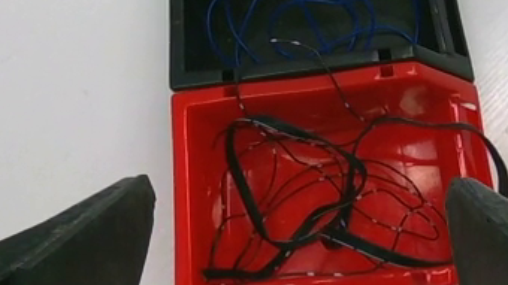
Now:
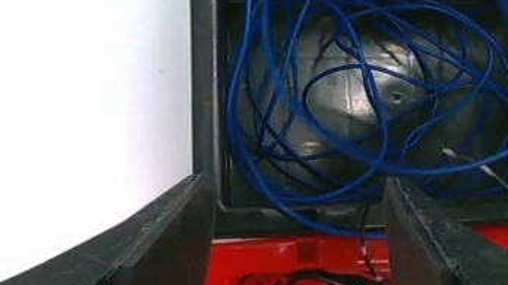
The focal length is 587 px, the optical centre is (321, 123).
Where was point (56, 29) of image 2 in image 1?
[121, 20]
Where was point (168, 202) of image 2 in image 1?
on the gripper
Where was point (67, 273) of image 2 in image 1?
on the gripper
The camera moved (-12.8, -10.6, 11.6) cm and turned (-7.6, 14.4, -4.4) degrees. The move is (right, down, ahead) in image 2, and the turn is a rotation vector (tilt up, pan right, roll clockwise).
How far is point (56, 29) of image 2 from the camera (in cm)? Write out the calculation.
Match in image 1: (121, 20)
Lens distortion: small
With the camera's turn undone = (121, 20) rotated by (7.6, -14.4, 4.4) degrees = (-61, -107)
Parallax in y = -107 - 29 = -136 px
Pixels from centre = -107 - 123 = -230 px
Depth = (focal length * move down - pixels from centre * move ahead) / parallax = (587 * (-10.6) - (-230) * 11.6) / (-136) = (-6222.2 - (-2668)) / (-136) = -3554.2 / (-136) = 26.1 cm
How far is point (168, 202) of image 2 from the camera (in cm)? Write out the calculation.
Match in image 1: it moves with the camera, so can't triangulate
Depth by eye: about 12.2 cm
